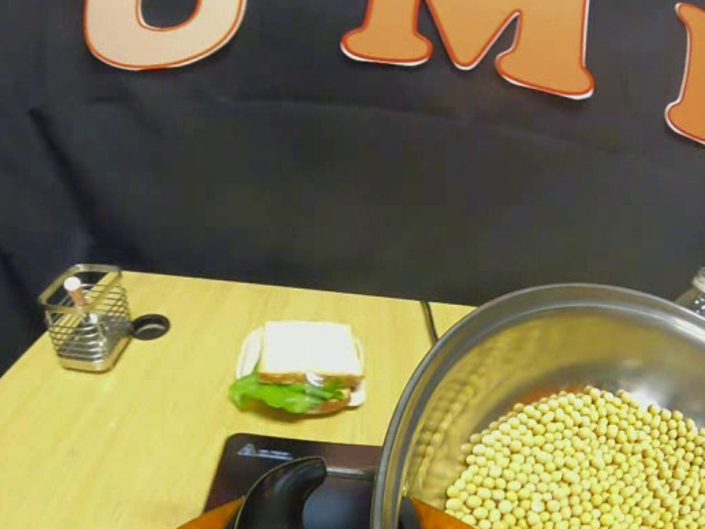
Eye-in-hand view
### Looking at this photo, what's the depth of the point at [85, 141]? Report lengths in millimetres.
The point at [85, 141] sits 586 mm from the camera.

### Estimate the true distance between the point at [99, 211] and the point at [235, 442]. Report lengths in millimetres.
A string stretched from the point at [99, 211] to the point at [235, 442] would measure 538 mm.

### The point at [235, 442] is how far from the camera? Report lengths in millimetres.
The point at [235, 442] lies at roughly 318 mm from the camera.

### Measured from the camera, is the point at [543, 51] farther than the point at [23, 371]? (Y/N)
Y

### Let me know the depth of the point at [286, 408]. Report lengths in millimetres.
The point at [286, 408] is at a depth of 381 mm.

